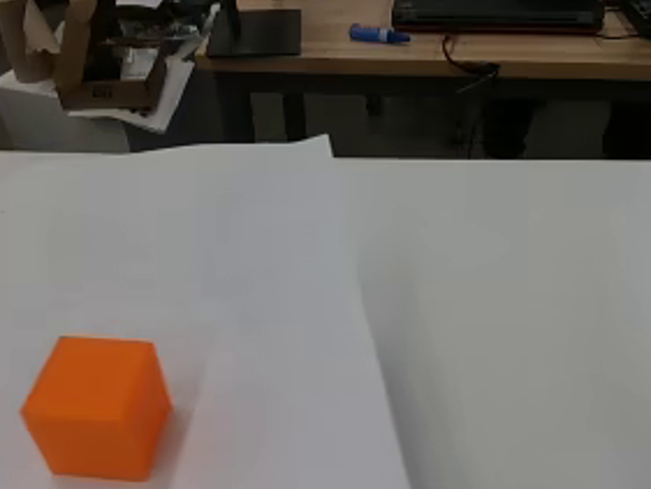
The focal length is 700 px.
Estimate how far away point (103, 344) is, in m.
0.29
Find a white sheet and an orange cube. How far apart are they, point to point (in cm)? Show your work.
White sheet: at (249, 334), depth ≈ 34.6 cm
Orange cube: at (98, 409), depth ≈ 26.7 cm
Offset in the image plane ≈ 5.4 cm
Depth offset = 34.6 - 26.7 = 7.9 cm
Distance = sqrt(offset in the image plane^2 + depth offset^2) = sqrt(5.4^2 + 7.9^2) = 9.6 cm
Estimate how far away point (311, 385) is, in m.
0.32
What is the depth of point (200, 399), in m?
0.32
